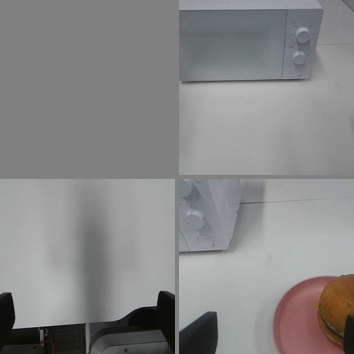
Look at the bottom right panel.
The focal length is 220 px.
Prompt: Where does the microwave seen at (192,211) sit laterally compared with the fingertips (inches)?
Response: left 7.0

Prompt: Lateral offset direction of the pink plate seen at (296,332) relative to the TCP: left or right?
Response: right

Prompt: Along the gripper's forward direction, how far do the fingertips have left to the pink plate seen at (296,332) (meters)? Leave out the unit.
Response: 0.213

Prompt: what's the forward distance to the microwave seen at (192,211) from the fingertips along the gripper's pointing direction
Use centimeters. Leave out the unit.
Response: 36.3

